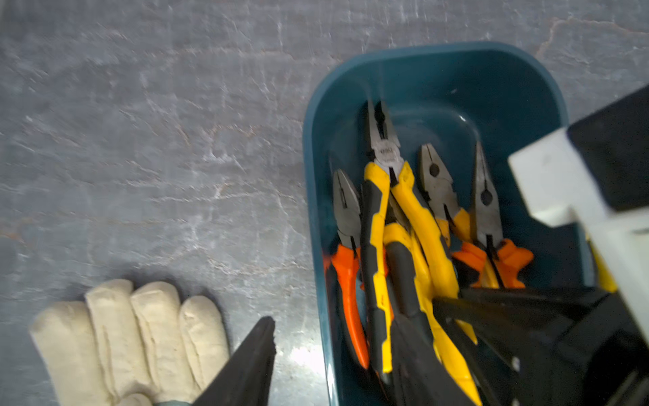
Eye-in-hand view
forward gap from the fingertips along the approach axis to the cream work glove - 4.7cm
forward gap from the fingertips along the approach axis to the dark teal storage box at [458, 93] - 13.6cm
the cream work glove offset left or right of the gripper - 15.5cm left
hand lateral shift for the dark teal storage box - 10.5cm right
Hand cam up/down from the gripper's centerline for the dark teal storage box - up
